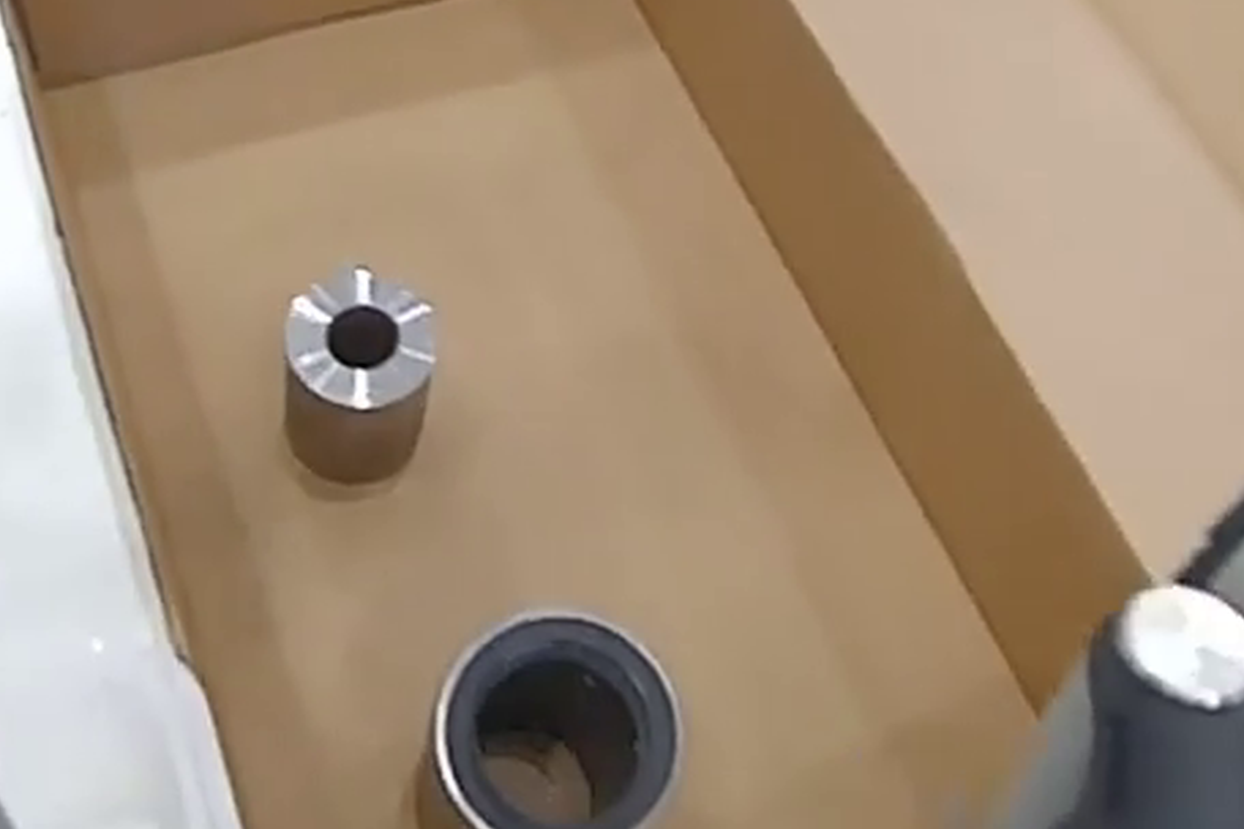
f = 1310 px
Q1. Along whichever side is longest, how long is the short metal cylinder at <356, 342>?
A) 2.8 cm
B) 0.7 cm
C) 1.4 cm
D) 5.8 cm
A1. D

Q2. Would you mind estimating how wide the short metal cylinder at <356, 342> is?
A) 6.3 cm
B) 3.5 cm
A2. B

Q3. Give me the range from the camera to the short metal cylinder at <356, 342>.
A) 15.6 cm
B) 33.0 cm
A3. B

